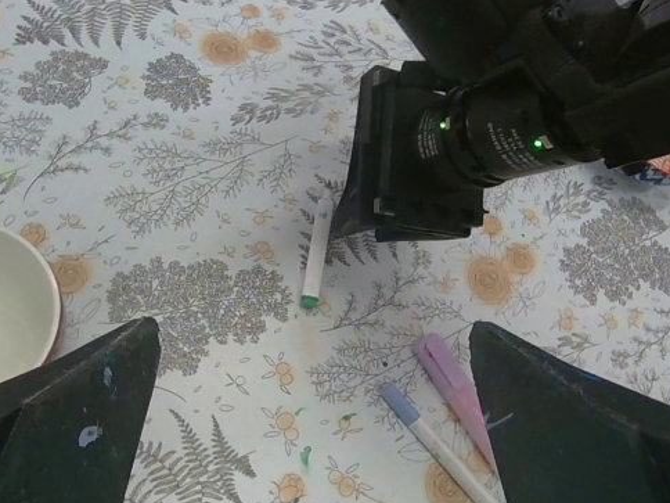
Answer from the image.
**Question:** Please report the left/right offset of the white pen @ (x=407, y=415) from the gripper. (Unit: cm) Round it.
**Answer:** right 6

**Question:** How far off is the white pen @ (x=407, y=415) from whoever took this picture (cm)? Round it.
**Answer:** 39

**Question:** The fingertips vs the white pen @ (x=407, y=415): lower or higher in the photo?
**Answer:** higher

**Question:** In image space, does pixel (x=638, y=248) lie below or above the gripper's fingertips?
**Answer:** above

